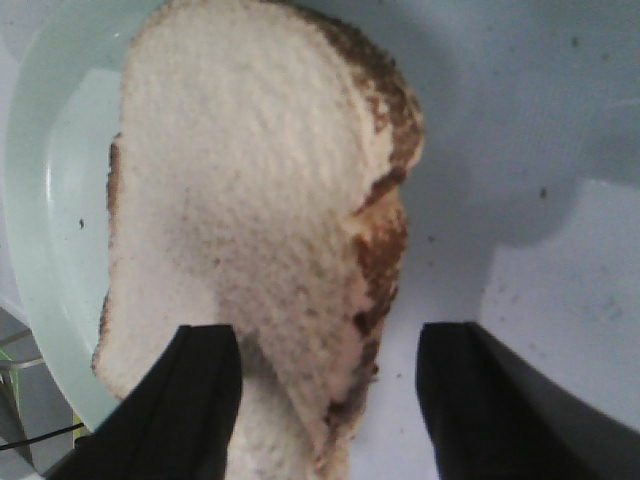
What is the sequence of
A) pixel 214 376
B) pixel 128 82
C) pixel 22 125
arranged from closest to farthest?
pixel 214 376 → pixel 128 82 → pixel 22 125

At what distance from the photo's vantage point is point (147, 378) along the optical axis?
95mm

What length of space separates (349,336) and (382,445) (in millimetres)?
69

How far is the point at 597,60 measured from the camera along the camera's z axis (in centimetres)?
11.1

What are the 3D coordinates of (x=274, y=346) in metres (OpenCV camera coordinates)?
(-0.011, 0.029, 0.123)

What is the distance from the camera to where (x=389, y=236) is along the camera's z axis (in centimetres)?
10.5

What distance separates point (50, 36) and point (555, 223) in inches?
7.87

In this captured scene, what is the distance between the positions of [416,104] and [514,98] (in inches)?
0.99

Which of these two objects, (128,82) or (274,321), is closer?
(274,321)

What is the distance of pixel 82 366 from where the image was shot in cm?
24.2

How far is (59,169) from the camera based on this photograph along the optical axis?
0.238 metres

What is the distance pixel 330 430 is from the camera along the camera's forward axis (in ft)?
0.384

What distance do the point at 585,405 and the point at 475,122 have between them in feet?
0.243

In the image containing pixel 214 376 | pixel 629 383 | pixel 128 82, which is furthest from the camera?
pixel 128 82

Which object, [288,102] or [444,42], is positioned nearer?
[288,102]

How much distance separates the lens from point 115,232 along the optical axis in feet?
0.537

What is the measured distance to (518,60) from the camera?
0.120 m

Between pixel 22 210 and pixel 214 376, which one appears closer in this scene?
pixel 214 376

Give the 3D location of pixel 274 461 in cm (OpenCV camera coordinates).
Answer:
(-1.1, 6.0, 12.8)

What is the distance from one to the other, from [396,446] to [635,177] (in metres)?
0.102

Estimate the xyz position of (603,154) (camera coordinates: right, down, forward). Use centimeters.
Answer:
(6.5, -1.7, 11.2)

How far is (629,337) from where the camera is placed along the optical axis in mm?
115

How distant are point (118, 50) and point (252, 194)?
0.390ft
